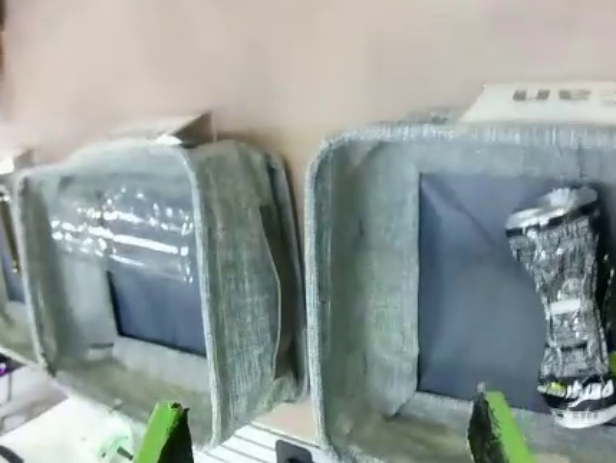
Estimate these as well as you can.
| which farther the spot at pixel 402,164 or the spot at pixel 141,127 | The spot at pixel 141,127 |
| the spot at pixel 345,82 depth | 354 mm |
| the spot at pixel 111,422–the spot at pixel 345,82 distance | 754 mm |
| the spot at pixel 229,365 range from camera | 344 mm |
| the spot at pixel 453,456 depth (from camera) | 327 mm |
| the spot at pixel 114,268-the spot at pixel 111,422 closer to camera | The spot at pixel 114,268 |
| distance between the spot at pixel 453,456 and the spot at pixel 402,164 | 201 mm |
